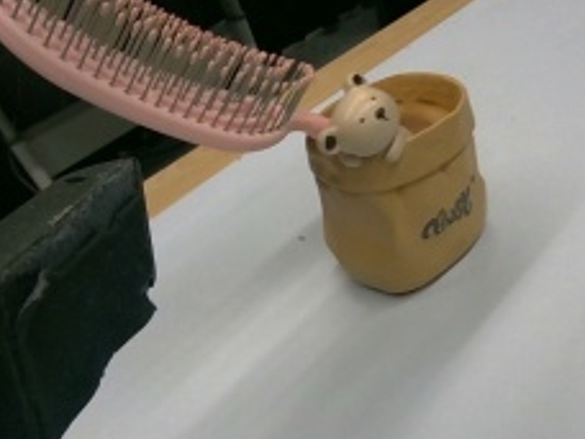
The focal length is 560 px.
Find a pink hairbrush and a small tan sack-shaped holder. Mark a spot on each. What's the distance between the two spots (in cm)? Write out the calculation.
Pink hairbrush: at (106, 42), depth: about 16.1 cm
Small tan sack-shaped holder: at (404, 201), depth: about 23.8 cm
Difference across the image: about 10.3 cm
Depth difference = 23.8 - 16.1 = 7.7 cm
Total distance = sqrt(difference across the image^2 + depth difference^2) = sqrt(10.3^2 + 7.7^2) = 12.9 cm
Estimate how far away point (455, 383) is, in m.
0.22
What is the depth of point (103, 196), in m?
0.08
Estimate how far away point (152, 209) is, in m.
0.41
